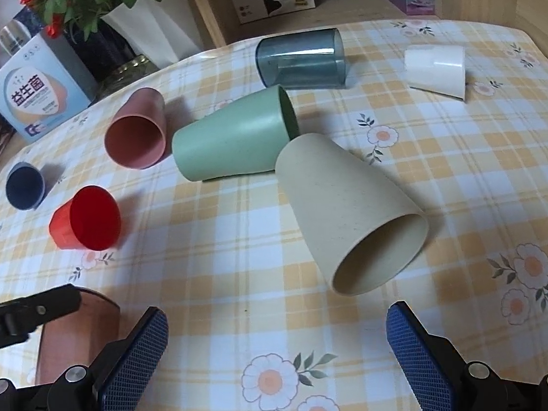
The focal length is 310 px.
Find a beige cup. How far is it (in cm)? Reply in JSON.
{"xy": [362, 229], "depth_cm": 14.4}
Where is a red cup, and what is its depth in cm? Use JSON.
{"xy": [89, 220], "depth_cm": 25.1}
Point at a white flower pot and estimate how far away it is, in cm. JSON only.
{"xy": [162, 32], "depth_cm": 38.2}
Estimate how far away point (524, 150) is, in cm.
21.0
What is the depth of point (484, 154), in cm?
22.0
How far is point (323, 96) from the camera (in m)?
0.31
